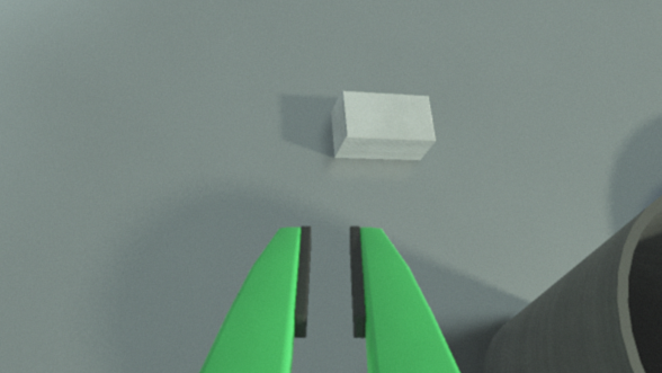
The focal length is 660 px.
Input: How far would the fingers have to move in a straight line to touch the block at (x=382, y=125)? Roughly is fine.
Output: 15 centimetres
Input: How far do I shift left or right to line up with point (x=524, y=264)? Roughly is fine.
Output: 9 centimetres right
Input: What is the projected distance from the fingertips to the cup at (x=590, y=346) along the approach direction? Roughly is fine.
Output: 2 centimetres
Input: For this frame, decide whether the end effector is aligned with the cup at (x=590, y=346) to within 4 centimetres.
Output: no
